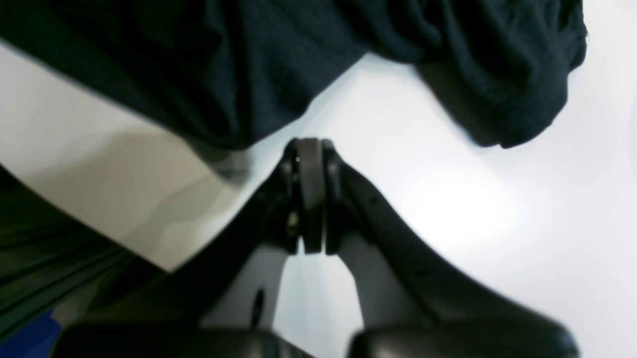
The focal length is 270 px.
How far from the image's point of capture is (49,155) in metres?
0.126

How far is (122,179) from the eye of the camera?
0.132 metres

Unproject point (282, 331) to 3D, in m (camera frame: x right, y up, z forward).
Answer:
(-0.019, -0.081, 0.145)

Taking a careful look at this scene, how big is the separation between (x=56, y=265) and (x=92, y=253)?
4.4 cm

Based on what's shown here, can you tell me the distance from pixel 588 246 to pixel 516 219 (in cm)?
6.9

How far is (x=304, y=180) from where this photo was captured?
0.095 meters

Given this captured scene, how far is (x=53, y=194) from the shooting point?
0.413 ft

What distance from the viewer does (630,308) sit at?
20.4 cm

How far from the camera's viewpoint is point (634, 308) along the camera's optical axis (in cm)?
20.5

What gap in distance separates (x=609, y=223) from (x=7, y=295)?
0.450 metres

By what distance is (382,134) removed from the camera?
0.526 feet

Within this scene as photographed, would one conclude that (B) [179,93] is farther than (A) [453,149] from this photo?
No

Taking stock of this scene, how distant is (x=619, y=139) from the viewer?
0.662ft

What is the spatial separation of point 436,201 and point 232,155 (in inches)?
4.83

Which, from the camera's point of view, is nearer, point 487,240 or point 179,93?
point 179,93

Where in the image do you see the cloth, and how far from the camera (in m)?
[224, 74], 0.130 m

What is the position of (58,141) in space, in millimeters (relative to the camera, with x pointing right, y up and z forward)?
(-122, 18, 127)

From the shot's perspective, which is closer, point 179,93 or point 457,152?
point 179,93
